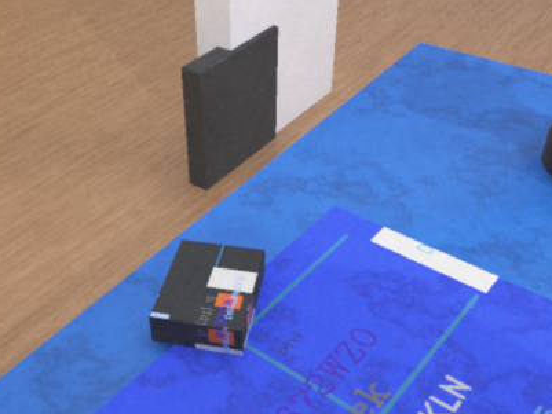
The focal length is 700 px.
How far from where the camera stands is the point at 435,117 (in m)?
0.806

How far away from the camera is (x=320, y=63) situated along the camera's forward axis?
2.201m

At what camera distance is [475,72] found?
0.894 m

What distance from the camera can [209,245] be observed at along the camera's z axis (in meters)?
0.577

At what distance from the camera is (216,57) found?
174.1 centimetres

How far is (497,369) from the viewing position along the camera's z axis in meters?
0.518

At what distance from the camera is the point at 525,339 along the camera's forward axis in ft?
1.778
